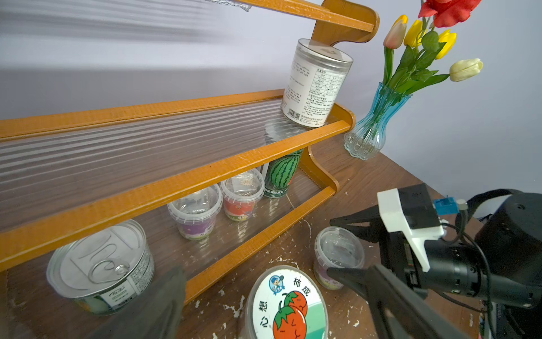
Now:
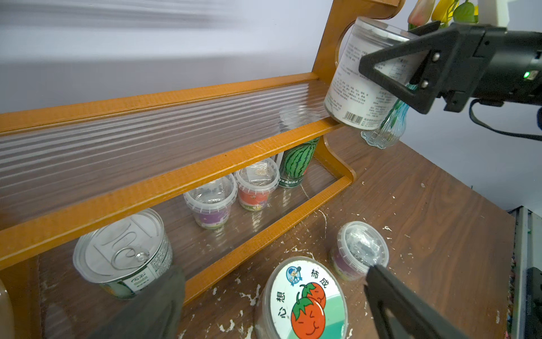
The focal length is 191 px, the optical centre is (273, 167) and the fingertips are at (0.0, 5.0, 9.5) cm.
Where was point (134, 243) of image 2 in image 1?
[114, 255]
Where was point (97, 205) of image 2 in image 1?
[76, 216]
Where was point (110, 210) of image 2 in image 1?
[90, 221]
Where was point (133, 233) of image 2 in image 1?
[113, 245]
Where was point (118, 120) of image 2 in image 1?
[102, 131]
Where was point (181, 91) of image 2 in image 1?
[167, 103]
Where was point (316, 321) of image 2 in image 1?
[297, 329]
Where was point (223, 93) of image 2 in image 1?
[210, 105]
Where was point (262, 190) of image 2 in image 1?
[247, 200]
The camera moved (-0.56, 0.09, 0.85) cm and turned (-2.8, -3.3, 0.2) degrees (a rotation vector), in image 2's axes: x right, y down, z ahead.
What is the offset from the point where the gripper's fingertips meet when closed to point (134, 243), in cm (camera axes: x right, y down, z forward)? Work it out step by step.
Match in image 1: (114, 255)
Lens distortion: small
With the camera's turn undone = (114, 255) rotated by (2.8, 3.3, -0.2) degrees = (135, 241)
Shift in y = 241 - 243 = -2 px, too small to triangulate
Depth by eye ≈ 19.6 cm
Right of the camera ≈ -14.3 cm
Down from the camera ≈ 7.3 cm
Offset = (right, down, depth) - fingertips = (-14.3, 7.3, 19.6) - (0.0, 5.0, 9.5) = (-14.3, 2.3, 10.1) cm
Is that point where the fingertips would close? no
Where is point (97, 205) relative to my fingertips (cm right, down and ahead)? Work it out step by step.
Match in image 1: (76, 216)
Lens distortion: small
With the camera's turn undone = (76, 216) rotated by (2.8, 3.3, -0.2) degrees = (100, 204)
Shift in x = 100 - 97 = 3 px, too small to triangulate
Depth by eye ≈ 13.3 cm
Right of the camera ≈ -12.3 cm
Down from the camera ≈ 2.5 cm
Offset = (right, down, depth) - fingertips = (-12.3, 2.5, 13.3) - (0.0, 5.0, 9.5) = (-12.3, -2.5, 3.8) cm
Is that point where the fingertips would close? no
